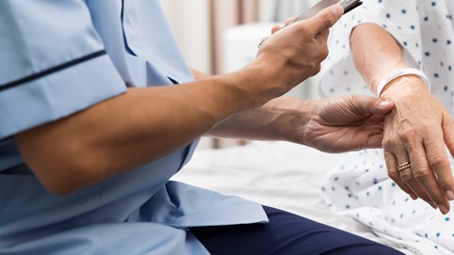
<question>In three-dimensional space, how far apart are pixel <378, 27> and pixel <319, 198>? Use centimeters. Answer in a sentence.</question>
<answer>The vector from pixel <378, 27> to pixel <319, 198> has a length of 31.3 cm.</answer>
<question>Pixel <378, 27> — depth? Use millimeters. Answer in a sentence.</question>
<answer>Pixel <378, 27> is at a depth of 1614 mm.</answer>
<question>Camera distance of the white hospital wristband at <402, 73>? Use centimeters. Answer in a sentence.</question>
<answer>From the lens, the white hospital wristband at <402, 73> is about 145.1 cm away.</answer>
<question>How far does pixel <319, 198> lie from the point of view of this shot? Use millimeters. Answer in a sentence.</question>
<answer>Along the camera's viewing axis, pixel <319, 198> is 1706 mm out.</answer>
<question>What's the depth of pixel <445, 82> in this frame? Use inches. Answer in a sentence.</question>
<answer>Looking through the camera, pixel <445, 82> is about 65.0 in away.</answer>
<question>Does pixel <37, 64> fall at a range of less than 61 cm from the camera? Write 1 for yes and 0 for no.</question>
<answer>0</answer>
